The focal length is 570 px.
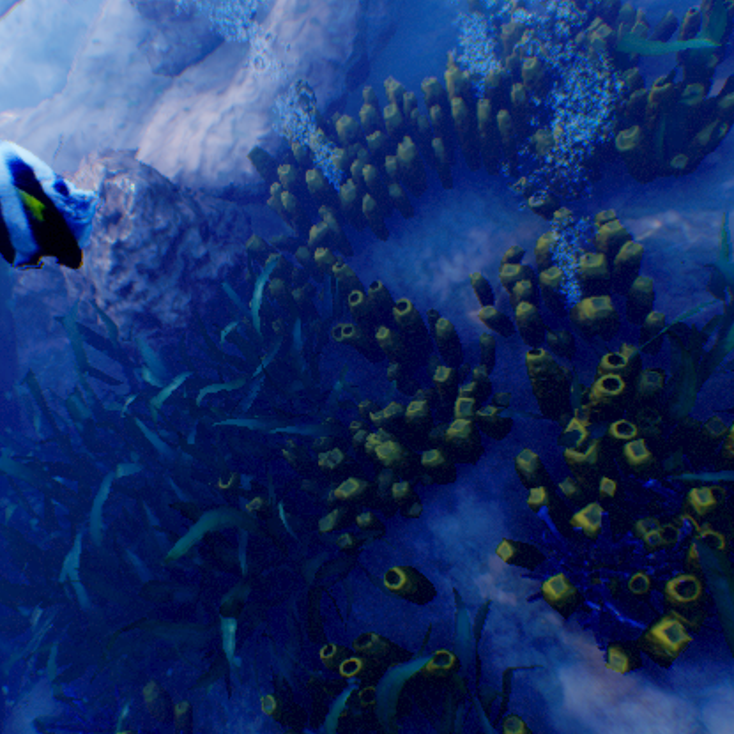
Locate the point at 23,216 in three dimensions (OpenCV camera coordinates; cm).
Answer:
(-99, -43, 154)

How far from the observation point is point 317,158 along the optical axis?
515 cm

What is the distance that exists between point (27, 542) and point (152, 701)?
172cm

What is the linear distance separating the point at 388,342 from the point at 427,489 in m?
1.05

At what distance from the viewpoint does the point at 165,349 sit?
502cm

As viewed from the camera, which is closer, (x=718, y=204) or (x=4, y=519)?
(x=718, y=204)

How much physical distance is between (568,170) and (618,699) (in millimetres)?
3403

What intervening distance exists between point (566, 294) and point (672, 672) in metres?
2.26

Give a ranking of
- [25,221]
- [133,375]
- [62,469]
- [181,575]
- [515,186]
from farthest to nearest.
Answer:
[133,375] → [515,186] → [62,469] → [181,575] → [25,221]

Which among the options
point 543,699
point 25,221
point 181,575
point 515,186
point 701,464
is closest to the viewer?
point 25,221

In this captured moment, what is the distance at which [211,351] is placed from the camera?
4288mm

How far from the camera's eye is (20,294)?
5999 mm

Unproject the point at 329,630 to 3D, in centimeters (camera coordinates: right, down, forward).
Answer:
(-26, 177, 368)

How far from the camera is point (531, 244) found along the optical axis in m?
4.63

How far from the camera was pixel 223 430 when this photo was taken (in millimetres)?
4177

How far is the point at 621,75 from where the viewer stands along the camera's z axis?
4.33m

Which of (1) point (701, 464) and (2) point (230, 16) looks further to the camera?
(2) point (230, 16)

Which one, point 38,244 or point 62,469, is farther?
point 62,469

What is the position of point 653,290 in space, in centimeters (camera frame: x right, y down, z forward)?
(171, -45, 377)

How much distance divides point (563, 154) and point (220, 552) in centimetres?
358

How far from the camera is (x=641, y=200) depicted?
449 cm

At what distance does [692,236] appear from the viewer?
13.9ft

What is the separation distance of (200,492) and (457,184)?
11.2 ft
